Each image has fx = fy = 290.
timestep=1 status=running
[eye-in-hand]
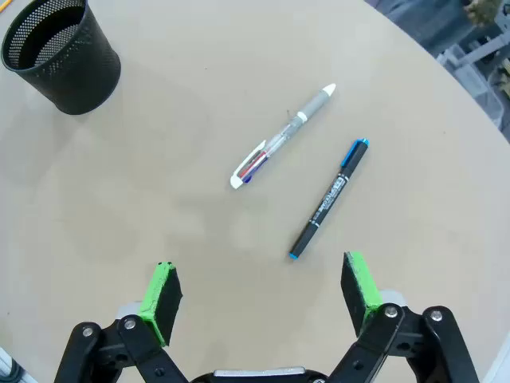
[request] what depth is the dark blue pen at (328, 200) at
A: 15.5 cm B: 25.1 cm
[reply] B
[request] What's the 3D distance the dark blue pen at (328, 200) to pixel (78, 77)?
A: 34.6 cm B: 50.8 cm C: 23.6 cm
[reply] C
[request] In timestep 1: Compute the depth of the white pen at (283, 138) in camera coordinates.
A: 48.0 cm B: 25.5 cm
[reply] B
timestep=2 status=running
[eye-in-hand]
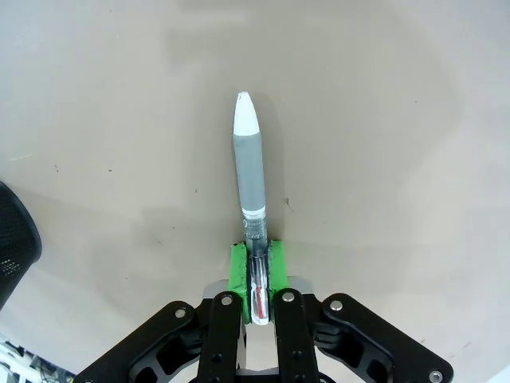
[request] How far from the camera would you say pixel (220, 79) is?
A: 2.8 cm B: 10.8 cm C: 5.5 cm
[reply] B
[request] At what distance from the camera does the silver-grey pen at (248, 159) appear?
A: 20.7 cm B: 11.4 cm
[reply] B
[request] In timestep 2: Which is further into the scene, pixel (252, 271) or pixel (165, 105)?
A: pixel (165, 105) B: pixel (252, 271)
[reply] B
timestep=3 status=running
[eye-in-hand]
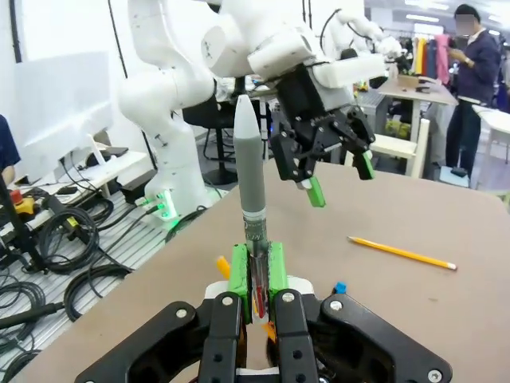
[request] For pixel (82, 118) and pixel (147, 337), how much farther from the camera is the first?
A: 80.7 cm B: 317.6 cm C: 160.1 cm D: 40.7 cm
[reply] A
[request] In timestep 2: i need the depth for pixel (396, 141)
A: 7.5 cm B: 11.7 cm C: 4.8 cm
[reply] B
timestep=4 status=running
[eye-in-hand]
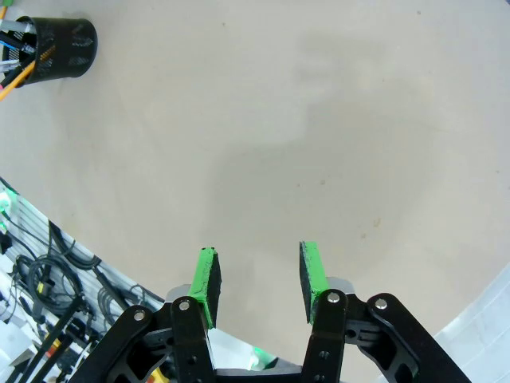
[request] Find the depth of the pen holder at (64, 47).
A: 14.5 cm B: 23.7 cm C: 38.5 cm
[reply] B
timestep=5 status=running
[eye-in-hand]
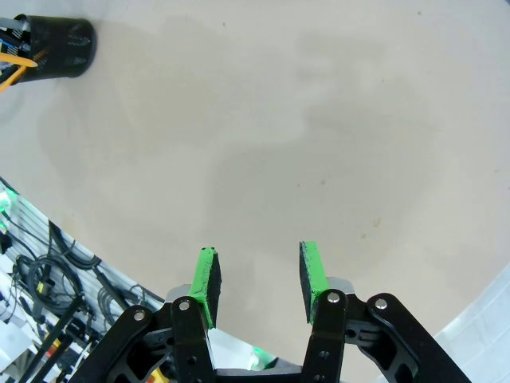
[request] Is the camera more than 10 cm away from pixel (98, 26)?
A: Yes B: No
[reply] A
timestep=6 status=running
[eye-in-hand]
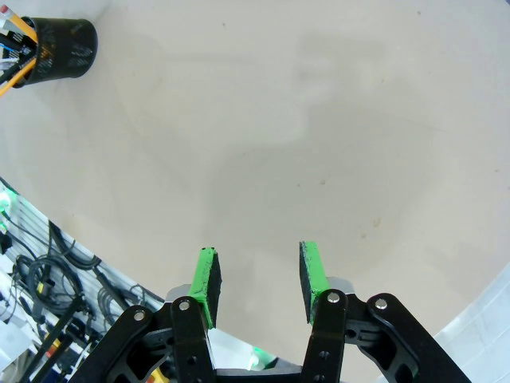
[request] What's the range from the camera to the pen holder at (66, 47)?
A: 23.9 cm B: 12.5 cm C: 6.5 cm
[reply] A
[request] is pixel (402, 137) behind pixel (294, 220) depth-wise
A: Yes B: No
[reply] B
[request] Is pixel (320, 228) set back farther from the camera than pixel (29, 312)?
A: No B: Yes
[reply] A
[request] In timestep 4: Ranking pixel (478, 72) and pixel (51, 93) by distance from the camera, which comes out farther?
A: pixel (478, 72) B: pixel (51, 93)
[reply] B
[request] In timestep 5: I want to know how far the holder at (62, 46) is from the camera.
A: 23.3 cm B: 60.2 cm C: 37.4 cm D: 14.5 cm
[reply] A
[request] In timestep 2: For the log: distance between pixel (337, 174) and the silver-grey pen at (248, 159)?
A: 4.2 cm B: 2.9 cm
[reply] A
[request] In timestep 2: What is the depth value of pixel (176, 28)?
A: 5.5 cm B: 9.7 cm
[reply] B
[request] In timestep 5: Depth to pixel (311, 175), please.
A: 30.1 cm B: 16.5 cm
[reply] A
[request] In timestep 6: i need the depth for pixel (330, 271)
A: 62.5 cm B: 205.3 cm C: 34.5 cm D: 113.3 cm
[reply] C
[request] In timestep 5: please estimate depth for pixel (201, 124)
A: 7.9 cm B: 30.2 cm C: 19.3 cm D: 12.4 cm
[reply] B
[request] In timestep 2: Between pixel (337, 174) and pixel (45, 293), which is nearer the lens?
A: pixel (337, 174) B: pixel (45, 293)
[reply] A
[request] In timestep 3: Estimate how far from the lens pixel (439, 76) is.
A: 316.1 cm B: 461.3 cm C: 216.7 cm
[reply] A
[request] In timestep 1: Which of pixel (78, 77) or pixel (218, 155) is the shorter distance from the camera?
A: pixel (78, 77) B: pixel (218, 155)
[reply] A
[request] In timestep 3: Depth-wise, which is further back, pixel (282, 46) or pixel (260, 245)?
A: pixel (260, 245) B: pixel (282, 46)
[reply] B
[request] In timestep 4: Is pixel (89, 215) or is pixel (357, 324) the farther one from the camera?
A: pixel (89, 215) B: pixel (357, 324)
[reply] A
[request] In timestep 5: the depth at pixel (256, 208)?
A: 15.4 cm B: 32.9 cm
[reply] B
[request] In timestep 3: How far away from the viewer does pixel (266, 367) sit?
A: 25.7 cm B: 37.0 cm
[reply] A
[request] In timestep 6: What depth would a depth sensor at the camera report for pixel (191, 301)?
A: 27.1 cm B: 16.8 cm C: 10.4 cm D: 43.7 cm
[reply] C
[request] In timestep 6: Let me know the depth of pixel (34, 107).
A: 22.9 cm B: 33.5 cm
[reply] B
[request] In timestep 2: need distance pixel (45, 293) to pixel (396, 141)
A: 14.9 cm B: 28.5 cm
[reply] B
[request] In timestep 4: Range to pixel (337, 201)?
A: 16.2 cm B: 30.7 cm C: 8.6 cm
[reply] B
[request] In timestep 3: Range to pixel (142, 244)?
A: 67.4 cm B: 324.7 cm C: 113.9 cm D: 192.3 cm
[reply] A
